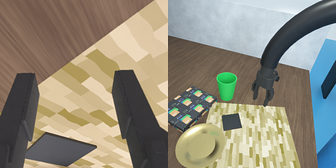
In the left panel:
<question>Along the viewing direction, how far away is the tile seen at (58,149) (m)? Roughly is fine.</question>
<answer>0.24 metres</answer>
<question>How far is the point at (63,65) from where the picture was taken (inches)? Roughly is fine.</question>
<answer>5 inches</answer>
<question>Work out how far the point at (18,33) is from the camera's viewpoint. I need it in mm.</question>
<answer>114 millimetres</answer>
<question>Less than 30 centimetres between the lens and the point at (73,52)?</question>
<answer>Yes</answer>
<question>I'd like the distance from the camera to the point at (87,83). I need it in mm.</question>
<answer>154 millimetres</answer>
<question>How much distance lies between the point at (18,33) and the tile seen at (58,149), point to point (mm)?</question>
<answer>168 millimetres</answer>
